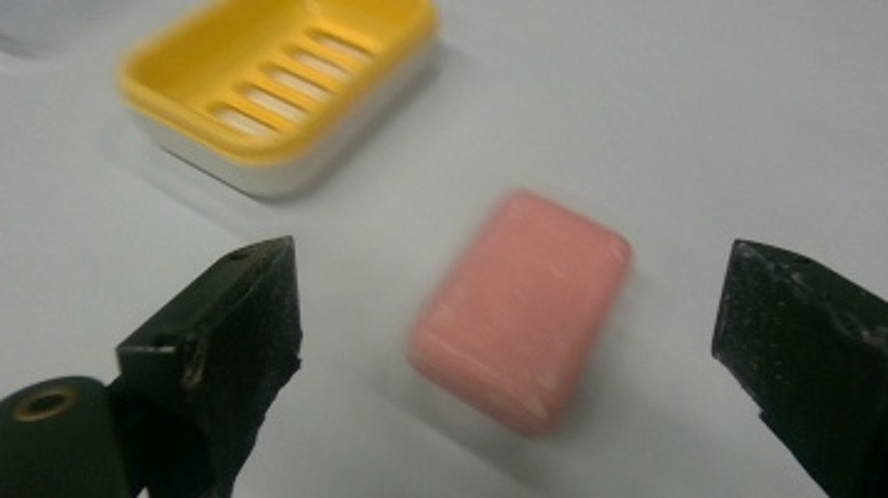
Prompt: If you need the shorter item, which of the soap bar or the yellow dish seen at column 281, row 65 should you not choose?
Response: The yellow dish

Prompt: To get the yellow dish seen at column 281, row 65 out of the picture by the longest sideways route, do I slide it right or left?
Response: Right

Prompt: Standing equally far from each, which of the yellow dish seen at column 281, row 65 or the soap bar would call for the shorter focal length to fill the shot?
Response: The yellow dish

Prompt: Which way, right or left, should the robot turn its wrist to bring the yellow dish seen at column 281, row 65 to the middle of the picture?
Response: Left

